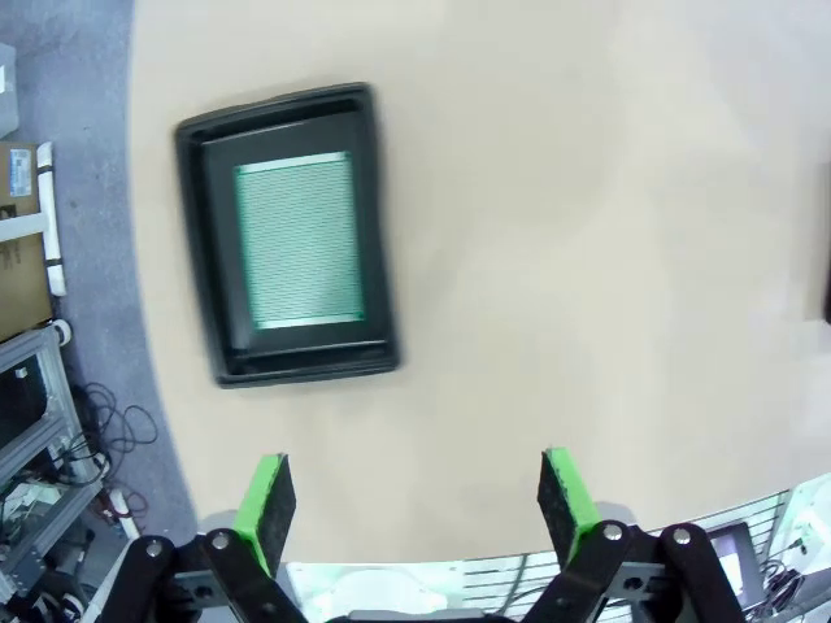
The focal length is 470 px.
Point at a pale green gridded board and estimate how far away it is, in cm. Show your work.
Pixel: (295, 201)
Endpoints: (292, 158), (306, 324)
Size in the image = √((306 − 292)² + (324 − 158)²) = 167 px
Actual size ≈ 11.8 cm
Distance from the camera = focal length × actual size / size in the image = 470 × 11.8 / 167 = 33.2 cm
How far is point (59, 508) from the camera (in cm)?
108.9
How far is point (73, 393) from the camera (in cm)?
127.1
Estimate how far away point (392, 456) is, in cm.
36.8
